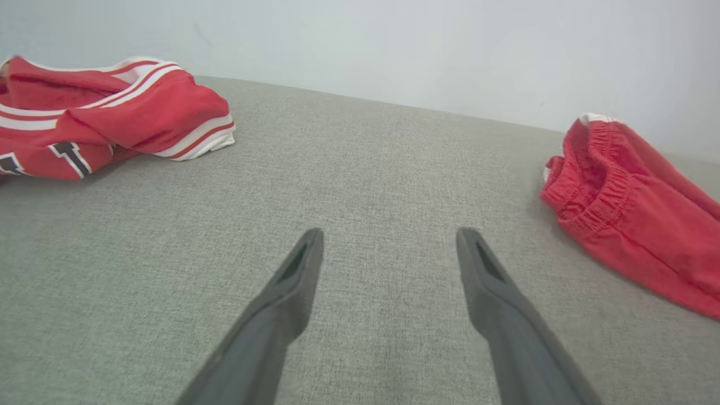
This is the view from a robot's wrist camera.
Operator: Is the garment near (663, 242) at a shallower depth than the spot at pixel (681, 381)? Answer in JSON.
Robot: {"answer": false}
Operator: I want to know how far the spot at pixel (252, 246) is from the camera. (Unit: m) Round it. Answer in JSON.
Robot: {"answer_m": 0.21}
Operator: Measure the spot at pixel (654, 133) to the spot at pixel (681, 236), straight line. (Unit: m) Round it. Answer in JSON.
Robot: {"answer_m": 0.58}
